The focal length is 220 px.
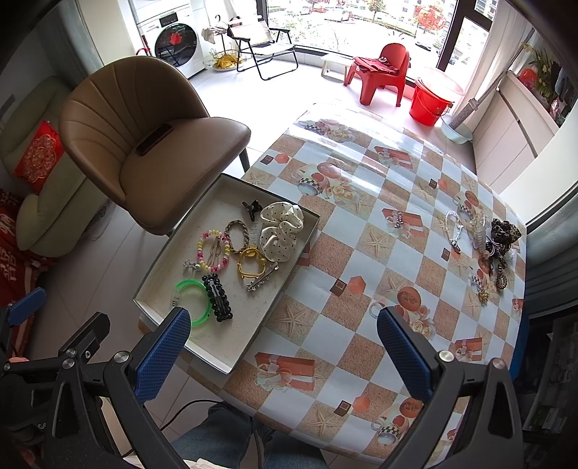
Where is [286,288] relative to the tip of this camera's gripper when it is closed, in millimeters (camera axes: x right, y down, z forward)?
(4, 31, 229)

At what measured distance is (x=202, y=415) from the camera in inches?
28.49

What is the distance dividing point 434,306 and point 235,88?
6.581 feet

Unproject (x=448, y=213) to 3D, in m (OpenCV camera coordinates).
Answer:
(0.377, -0.076, 0.402)

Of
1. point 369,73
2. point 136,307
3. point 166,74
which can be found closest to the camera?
point 166,74

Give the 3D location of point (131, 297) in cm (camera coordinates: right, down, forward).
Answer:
(-76.6, 25.5, 91.6)

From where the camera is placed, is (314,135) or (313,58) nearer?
(314,135)

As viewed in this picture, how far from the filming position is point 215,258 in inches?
14.65

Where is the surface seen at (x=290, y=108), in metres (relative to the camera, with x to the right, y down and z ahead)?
(0.056, -1.000, 1.378)

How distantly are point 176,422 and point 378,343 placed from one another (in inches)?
39.23

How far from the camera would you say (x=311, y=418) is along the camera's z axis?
272 mm

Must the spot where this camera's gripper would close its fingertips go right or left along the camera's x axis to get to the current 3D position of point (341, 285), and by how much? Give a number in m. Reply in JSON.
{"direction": "right", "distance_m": 0.097}

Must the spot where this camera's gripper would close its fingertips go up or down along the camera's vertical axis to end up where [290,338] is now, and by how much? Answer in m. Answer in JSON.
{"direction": "down", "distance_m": 0.107}

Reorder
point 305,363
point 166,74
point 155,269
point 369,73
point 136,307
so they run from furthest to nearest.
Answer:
point 369,73, point 136,307, point 166,74, point 155,269, point 305,363

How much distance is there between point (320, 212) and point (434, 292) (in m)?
0.270

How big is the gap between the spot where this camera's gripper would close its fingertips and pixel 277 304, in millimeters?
227

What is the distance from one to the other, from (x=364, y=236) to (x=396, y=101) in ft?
5.678

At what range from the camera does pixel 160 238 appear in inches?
40.25

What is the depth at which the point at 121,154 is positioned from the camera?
0.653m

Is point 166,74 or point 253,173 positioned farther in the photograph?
point 166,74

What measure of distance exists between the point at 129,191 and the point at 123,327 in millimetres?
709

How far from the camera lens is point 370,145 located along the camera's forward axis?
471 millimetres

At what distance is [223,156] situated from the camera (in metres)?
0.646

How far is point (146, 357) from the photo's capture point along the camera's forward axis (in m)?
0.068

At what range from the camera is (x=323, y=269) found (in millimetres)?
368

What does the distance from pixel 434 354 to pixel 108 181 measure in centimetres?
81.6
